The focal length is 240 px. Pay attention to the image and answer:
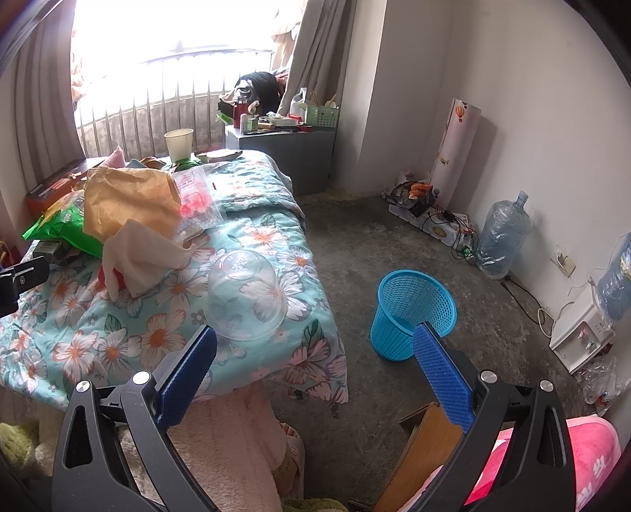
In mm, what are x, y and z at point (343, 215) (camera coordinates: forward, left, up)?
(1350, -171, 252)

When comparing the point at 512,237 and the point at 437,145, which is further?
the point at 437,145

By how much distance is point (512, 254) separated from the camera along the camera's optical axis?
1.001 m

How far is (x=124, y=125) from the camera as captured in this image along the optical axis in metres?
1.520

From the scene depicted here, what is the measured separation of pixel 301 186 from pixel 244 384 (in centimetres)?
133.8

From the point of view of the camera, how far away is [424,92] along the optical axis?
1.180m

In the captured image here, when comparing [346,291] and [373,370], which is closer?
[373,370]

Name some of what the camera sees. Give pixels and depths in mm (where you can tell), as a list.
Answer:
- white appliance (580, 335)
- clear plastic bowl (247, 294)
- blue mesh waste basket (412, 312)
- grey cluttered cabinet (284, 145): 1182 mm

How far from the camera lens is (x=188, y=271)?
27.2cm

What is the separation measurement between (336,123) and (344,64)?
430mm

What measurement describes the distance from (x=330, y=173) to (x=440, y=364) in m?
1.622

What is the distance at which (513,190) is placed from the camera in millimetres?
1020

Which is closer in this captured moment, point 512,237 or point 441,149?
point 512,237

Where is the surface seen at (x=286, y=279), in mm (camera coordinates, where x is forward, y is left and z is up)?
(279, 31, -23)

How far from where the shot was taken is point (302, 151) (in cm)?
126.0

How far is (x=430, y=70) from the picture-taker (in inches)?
41.94

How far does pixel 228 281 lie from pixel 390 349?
59.5 centimetres

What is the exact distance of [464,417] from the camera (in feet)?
0.178
